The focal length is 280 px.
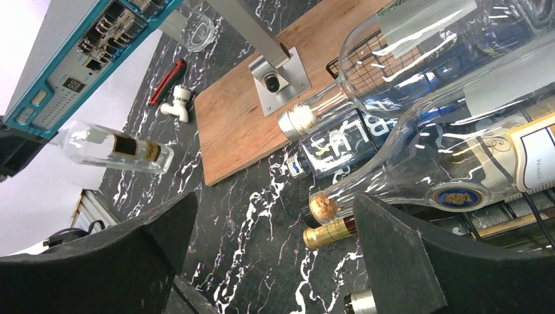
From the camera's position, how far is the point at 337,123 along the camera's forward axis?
0.353 metres

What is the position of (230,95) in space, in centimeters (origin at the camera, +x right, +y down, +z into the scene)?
(-9.8, -13.4, 58.6)

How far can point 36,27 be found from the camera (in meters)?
0.685

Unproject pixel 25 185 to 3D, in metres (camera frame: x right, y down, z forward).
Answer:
(-0.688, 0.070, 0.763)

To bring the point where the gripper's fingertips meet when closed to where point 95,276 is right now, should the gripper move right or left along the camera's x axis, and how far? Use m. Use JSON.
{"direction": "left", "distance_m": 0.042}

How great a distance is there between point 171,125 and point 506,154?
0.675m

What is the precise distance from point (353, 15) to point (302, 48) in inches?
3.90

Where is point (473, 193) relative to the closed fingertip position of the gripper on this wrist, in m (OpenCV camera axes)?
(0.127, 0.003, 0.031)

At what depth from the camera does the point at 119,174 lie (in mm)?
795

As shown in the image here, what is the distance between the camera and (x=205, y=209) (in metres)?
0.566

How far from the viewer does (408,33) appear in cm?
21.4

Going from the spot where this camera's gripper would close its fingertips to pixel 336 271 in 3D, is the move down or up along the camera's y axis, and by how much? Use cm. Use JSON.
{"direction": "down", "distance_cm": 13.6}

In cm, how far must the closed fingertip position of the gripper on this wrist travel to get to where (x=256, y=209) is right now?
35.4

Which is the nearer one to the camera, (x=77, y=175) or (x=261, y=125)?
(x=261, y=125)

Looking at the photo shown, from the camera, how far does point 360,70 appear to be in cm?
23.8

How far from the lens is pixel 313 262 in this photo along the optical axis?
0.413 meters

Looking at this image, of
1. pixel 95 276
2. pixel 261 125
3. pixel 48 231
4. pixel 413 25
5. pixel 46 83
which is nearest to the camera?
pixel 95 276

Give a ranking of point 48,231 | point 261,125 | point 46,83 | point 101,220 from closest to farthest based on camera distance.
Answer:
point 46,83 < point 261,125 < point 101,220 < point 48,231

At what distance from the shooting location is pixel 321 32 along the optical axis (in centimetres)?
49.1

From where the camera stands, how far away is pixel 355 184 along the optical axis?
9.26 inches

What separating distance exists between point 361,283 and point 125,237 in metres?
0.353

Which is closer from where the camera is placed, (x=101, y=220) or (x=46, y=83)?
(x=46, y=83)

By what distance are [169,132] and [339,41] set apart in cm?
45.8

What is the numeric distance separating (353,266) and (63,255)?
37.1 cm

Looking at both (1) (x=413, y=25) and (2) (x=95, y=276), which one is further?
(1) (x=413, y=25)

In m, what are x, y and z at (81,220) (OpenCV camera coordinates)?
(-0.592, 0.181, 0.846)

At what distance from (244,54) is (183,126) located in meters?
0.222
